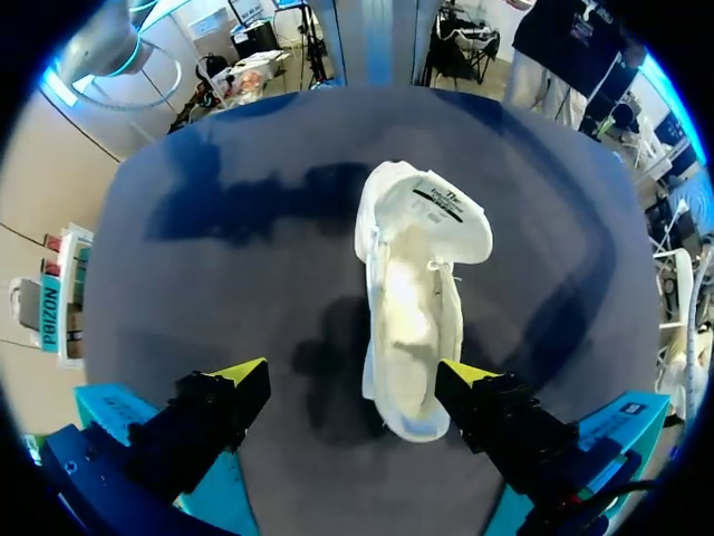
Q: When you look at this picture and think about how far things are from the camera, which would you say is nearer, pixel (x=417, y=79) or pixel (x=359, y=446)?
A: Pixel (x=359, y=446)
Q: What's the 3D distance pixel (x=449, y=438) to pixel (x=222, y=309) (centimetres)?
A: 34.4 cm
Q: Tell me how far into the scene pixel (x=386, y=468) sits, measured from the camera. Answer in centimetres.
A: 22.4 cm
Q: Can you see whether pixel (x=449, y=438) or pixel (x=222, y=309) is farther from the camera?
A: Pixel (x=222, y=309)
